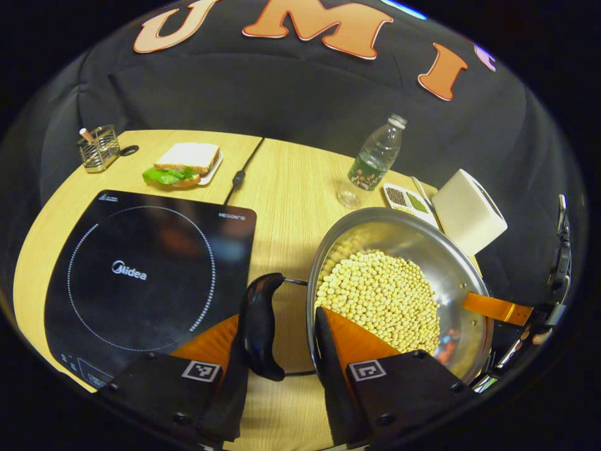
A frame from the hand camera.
Give me the depth of point [236, 339]. Measure in metres. No need to be exact. Leave out the unit. 0.09
Ranking point [191, 91] and point [384, 224] by distance from the camera, which comes out farther? point [191, 91]
Please estimate how far point [380, 263] lies from point [397, 282]. Measure in metres. No need to be exact. Leave out the unit. 0.04
what depth is point [351, 151] at
Measure in metres. No need to be exact. Leave out the unit. 0.59
If I'm looking through this camera, how far away is point [286, 88]? Measure in metres. No need to be exact. Leave out the unit. 0.44
What depth would a depth sensor at the camera report for point [397, 282]? Measure in metres. No need to be exact. Leave out the unit. 0.22
How far is point [380, 263] from me, looking through this camera? Measure in metres. No need to be exact. Leave out the unit. 0.23
